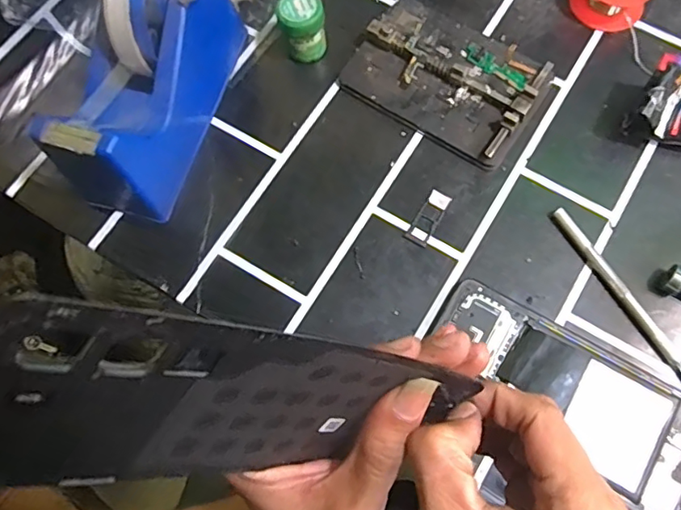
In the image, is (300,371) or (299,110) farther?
(299,110)

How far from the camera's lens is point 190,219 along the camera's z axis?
374 millimetres

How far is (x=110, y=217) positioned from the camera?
1.240 feet

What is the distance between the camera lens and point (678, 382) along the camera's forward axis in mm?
308

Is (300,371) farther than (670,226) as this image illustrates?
No

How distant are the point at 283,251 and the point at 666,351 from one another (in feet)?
0.798

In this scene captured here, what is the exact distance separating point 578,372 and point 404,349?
0.553ft

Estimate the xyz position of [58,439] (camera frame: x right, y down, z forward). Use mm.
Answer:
(-75, 50, 155)

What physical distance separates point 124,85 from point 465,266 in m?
0.232

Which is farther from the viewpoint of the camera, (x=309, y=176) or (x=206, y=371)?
(x=309, y=176)

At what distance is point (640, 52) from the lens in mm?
380

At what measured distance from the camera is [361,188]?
369mm

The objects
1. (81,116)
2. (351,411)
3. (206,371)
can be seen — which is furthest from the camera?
(81,116)

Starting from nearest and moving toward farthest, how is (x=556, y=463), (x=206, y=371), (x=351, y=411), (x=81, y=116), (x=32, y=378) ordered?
1. (x=32, y=378)
2. (x=206, y=371)
3. (x=556, y=463)
4. (x=351, y=411)
5. (x=81, y=116)

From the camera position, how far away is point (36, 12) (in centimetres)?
38.9

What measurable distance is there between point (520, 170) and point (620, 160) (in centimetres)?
6.9

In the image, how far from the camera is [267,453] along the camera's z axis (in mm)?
203

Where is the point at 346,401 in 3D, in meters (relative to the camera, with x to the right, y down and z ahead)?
(0.003, 0.053, 0.199)

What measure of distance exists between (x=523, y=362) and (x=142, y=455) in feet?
0.720

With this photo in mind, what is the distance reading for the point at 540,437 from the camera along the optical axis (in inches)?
7.66

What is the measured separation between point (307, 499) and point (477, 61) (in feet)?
1.005

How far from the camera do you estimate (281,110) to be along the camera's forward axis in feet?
1.295

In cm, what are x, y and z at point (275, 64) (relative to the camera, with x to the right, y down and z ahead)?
(-4.6, -14.1, 41.8)
